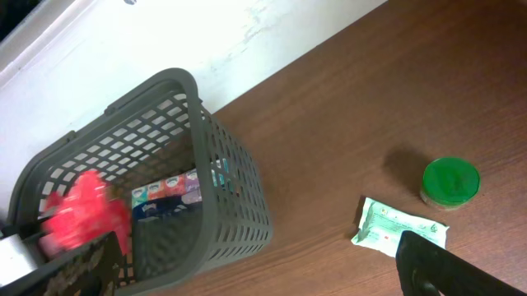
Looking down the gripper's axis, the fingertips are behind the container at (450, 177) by 25 cm.
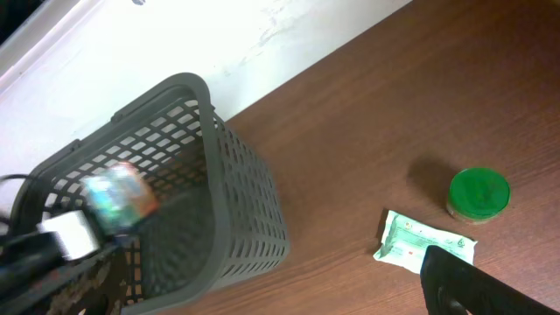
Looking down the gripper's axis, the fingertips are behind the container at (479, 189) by 25 cm.
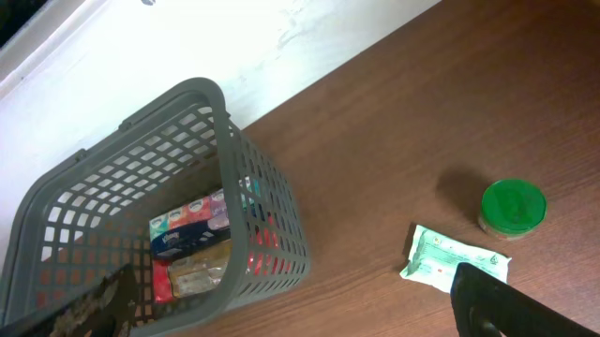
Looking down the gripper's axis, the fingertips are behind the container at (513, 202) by 25 cm.
